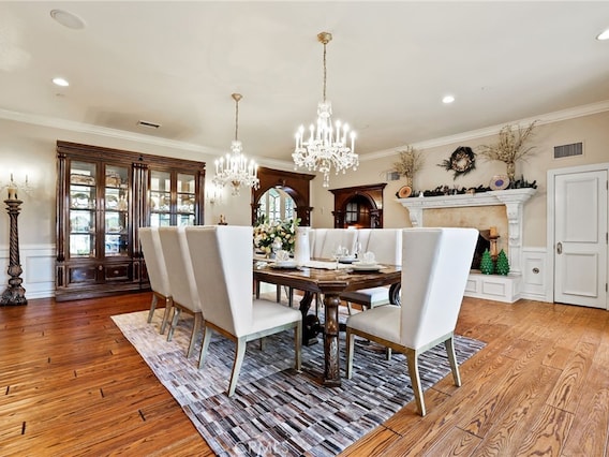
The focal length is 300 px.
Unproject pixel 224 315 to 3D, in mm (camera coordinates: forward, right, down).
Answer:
(1993, -524, 575)

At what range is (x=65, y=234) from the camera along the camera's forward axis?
14.4ft

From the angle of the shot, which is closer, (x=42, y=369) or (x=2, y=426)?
(x=2, y=426)

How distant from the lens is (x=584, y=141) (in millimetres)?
4104

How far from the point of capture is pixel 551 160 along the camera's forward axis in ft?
14.3

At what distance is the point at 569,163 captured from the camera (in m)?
4.21

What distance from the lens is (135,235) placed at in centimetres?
495

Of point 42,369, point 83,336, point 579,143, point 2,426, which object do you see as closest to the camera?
point 2,426

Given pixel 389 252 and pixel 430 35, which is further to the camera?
pixel 389 252

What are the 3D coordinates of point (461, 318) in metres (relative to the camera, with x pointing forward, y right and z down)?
(3.64, 1.91, 1.09)

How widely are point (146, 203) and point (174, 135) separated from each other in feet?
4.28

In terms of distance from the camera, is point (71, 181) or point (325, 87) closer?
point (325, 87)

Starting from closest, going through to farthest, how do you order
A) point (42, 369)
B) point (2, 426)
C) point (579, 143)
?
point (2, 426), point (42, 369), point (579, 143)

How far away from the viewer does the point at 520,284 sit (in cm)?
461

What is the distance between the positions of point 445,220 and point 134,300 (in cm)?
528

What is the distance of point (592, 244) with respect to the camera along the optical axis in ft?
13.2

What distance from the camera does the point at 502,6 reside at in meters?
2.24

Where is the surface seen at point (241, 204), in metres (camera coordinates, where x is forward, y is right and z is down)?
(6.58, -1.36, -0.52)

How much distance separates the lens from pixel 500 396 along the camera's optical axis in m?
1.90

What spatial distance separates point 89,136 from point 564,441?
6.41 meters

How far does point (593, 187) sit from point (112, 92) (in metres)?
6.34

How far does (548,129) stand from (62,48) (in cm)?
602

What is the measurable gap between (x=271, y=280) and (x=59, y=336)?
92.3 inches
